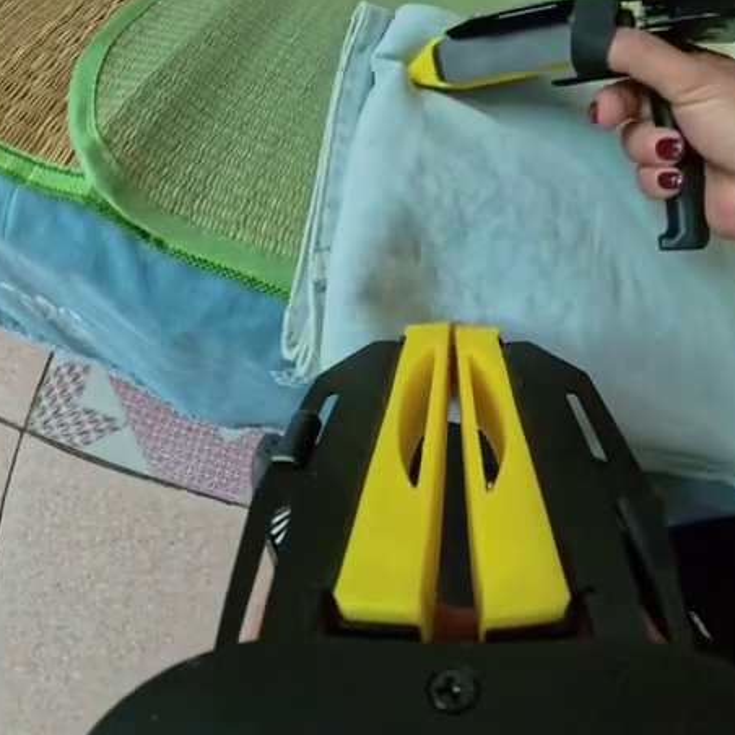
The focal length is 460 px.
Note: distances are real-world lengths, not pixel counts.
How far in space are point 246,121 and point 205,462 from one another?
28.45 inches

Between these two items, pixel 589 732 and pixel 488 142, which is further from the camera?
pixel 488 142

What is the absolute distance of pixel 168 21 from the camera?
0.25m

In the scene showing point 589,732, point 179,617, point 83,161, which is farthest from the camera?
point 179,617

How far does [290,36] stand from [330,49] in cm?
3.3

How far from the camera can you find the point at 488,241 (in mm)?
276

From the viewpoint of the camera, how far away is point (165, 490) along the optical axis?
835 mm

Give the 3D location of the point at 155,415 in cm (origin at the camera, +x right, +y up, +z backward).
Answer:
(-41.5, -9.3, -84.8)

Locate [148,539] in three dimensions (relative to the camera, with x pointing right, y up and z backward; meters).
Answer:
(-0.431, -0.326, -0.808)

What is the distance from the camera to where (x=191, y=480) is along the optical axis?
2.782 ft

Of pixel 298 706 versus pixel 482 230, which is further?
pixel 482 230

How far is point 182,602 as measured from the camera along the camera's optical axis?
79.8cm

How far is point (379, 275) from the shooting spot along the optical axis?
0.24 meters

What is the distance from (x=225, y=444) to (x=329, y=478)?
2.762ft

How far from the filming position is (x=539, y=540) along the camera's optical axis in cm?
6.8

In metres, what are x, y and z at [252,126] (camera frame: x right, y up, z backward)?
(-0.078, 0.150, -0.263)

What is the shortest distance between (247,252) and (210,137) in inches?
3.11

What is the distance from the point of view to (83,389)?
32.04 inches

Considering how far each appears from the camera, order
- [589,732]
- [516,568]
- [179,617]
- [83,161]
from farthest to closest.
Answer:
[179,617] > [83,161] > [516,568] > [589,732]

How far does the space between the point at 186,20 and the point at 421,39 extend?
173 mm

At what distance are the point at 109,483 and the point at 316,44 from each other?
0.83 meters

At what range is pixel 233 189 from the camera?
25.0 centimetres

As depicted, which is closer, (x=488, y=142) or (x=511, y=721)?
(x=511, y=721)
